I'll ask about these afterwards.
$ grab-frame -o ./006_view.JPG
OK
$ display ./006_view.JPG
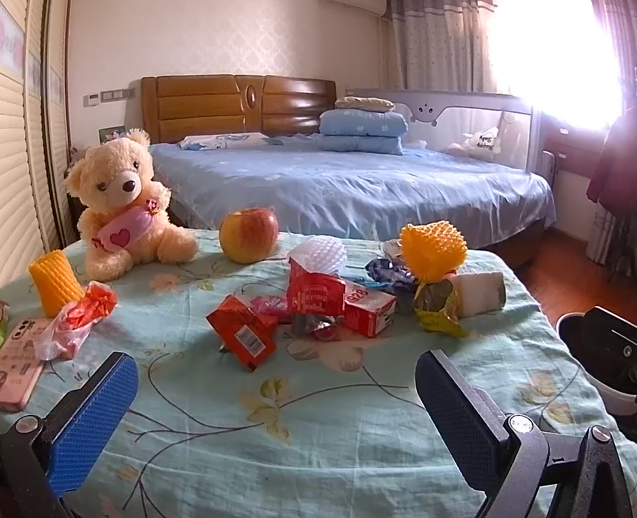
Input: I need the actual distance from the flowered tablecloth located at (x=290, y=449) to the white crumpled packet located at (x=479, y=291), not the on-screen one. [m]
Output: 0.287 metres
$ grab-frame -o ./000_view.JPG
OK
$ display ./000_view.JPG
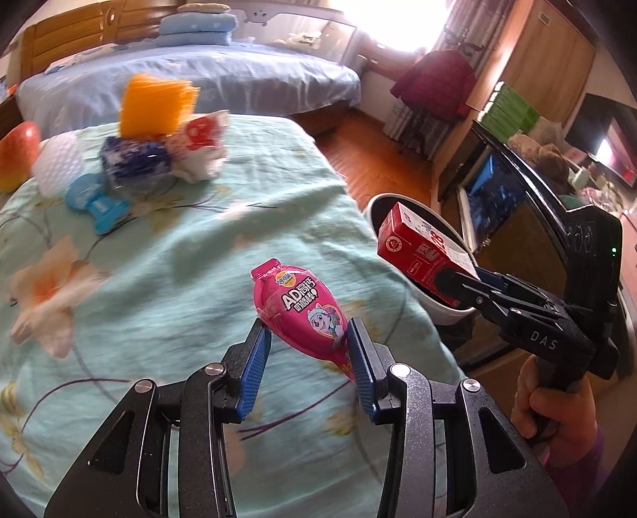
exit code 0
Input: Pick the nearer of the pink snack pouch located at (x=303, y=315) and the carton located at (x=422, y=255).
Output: the pink snack pouch
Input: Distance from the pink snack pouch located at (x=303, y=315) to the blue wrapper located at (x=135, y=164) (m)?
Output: 0.179 metres
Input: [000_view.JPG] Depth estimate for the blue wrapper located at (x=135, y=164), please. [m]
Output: 0.155 metres
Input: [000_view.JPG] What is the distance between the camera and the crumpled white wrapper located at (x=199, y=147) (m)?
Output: 0.181 metres
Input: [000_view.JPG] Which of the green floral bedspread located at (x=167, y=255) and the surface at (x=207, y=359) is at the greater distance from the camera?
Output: the green floral bedspread located at (x=167, y=255)
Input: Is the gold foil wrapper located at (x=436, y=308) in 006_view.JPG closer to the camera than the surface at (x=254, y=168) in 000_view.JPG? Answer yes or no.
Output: no
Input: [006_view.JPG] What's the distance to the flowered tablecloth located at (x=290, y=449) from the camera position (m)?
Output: 0.216 metres
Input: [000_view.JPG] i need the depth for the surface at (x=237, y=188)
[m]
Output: 0.222 metres
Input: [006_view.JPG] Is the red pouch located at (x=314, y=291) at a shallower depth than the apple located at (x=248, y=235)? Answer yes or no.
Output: yes
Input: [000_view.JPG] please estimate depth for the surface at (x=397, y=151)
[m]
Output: 1.902 metres
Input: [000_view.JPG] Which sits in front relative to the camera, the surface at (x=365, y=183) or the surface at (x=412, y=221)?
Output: the surface at (x=412, y=221)
